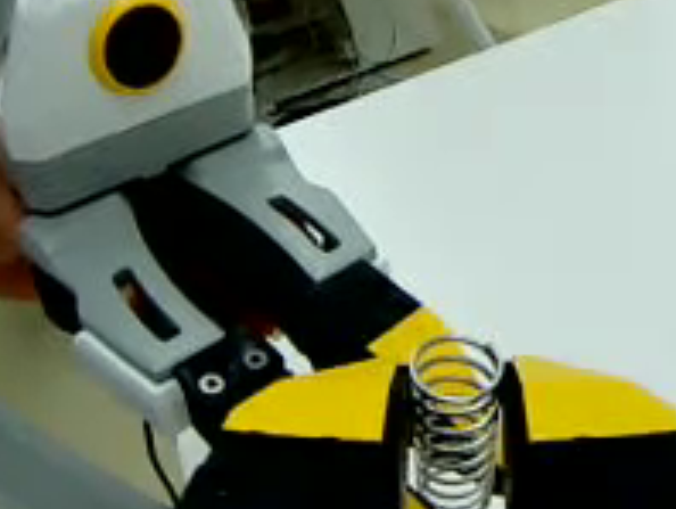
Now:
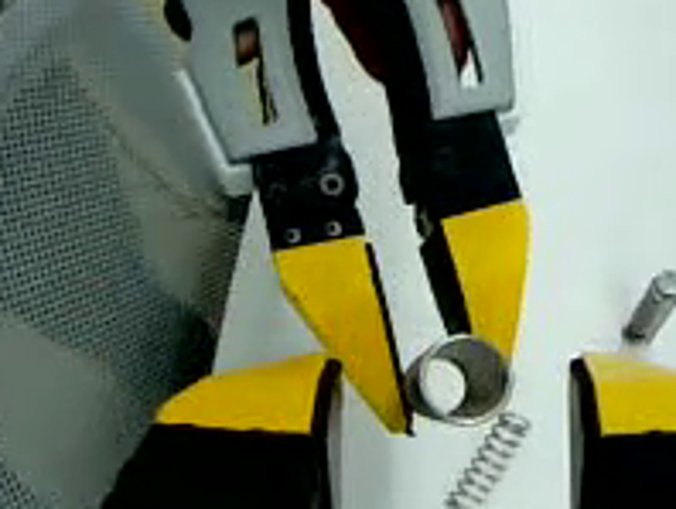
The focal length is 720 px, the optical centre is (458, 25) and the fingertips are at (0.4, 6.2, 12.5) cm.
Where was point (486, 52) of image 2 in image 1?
[333, 224]
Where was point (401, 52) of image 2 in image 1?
[262, 252]
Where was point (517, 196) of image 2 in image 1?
[419, 305]
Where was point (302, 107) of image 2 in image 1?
[200, 316]
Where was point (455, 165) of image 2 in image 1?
[354, 306]
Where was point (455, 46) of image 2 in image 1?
[305, 230]
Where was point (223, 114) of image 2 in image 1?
[136, 351]
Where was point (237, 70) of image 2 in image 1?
[131, 311]
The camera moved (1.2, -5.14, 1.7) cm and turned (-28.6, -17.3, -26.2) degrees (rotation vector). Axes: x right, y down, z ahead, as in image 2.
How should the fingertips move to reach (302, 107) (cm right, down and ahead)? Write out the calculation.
Match in image 1: (200, 316)
Lens distortion: too large to triangulate
Depth: about 16.1 cm
Right of the camera = (x - centre x) * depth / focal length = (302 - 458) * 16.1 / 720 = -3.5 cm
Down from the camera = (y - centre y) * depth / focal length = (107 - 25) * 16.1 / 720 = 1.8 cm
Offset = (right, down, depth) - fingertips = (-3.5, 1.8, 16.1) - (0.4, 6.2, 12.5) = (-3.9, -4.4, 3.6) cm
Between the fingers? no
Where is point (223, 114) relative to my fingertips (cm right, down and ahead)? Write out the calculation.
Match in image 1: (136, 351)
Lens distortion: too large to triangulate
Depth: about 15.7 cm
Right of the camera: about -5.4 cm
Down from the camera: about 2.0 cm
Offset = (right, down, depth) - fingertips = (-5.4, 2.0, 15.7) - (0.4, 6.2, 12.5) = (-5.8, -4.2, 3.2) cm
Between the fingers? no
